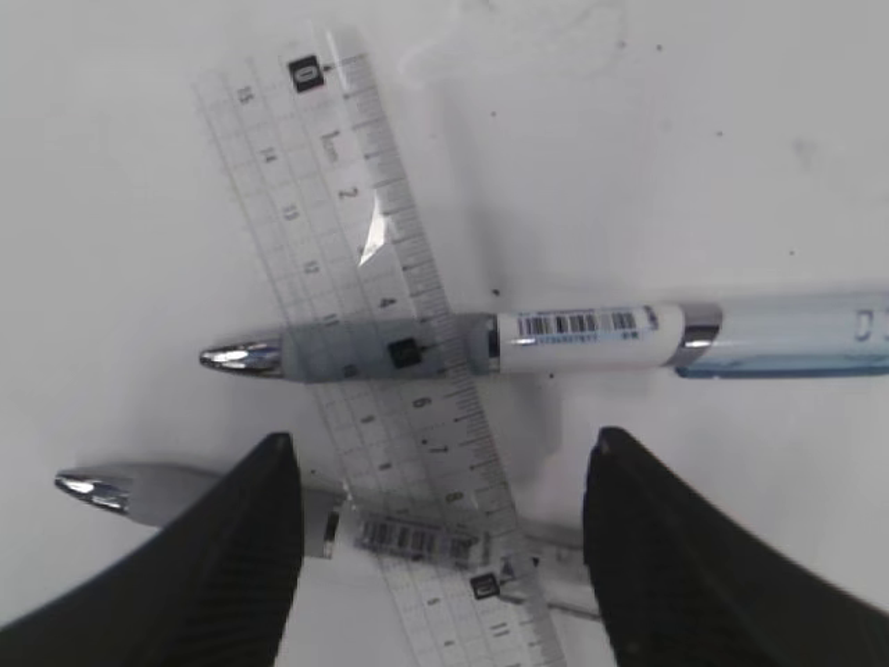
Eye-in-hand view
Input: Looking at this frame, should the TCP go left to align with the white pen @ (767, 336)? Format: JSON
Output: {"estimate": false}
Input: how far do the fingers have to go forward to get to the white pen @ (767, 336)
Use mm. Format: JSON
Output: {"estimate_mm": 11}
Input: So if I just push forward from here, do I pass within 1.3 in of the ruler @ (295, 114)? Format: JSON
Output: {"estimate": false}
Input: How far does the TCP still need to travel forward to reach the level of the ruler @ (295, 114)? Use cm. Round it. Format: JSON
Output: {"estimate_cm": 2}
